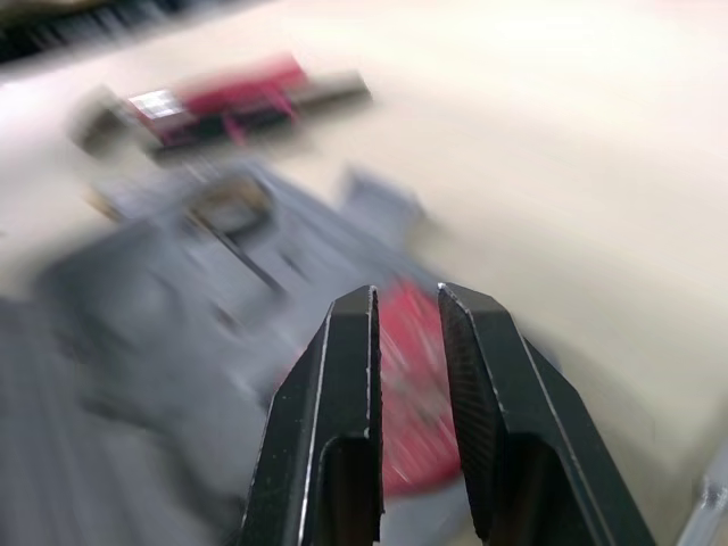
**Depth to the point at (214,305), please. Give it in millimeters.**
185 millimeters

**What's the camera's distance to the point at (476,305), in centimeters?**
7.7 centimeters

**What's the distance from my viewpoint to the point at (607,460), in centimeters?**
5.8 centimeters

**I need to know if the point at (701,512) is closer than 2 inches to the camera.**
no

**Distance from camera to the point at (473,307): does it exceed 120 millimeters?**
no

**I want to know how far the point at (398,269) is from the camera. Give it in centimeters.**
17.8 centimeters

